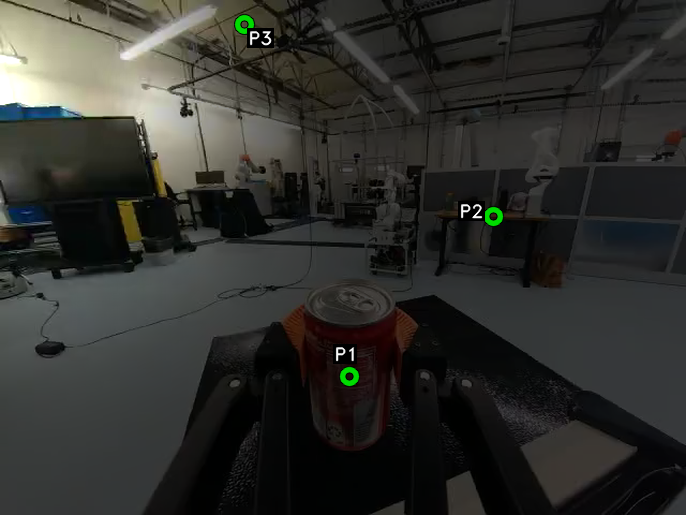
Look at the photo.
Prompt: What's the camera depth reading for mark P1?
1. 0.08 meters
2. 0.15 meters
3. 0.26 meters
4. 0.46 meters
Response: 2

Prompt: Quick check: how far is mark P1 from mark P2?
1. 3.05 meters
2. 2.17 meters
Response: 1

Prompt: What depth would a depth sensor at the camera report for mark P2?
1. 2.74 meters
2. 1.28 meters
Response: 1

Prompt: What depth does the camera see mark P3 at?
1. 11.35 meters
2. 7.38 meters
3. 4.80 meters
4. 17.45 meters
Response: 3

